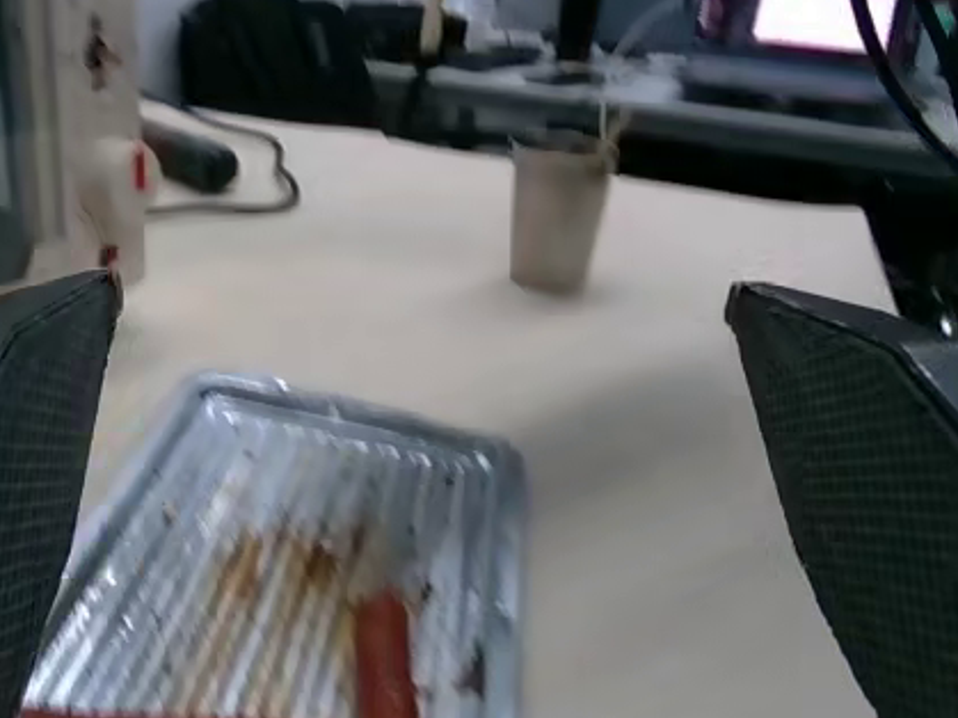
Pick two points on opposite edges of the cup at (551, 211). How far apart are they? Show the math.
Real span: about 5.2 cm
Edges: (514, 211), (603, 213)
Span in the image = sqrt((603 - 514)^2 + (213 - 211)^2) = 89 px
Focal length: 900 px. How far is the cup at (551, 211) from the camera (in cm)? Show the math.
Depth = focal length * real span / span in the image = 900 * 5.2 / 89 = 52.6 cm
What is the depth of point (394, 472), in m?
0.343
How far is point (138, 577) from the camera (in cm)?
27.9
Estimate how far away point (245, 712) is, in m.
0.238
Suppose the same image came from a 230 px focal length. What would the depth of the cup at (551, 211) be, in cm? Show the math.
Depth = focal length * real span / span in the image = 230 * 5.2 / 89 = 13.4 cm
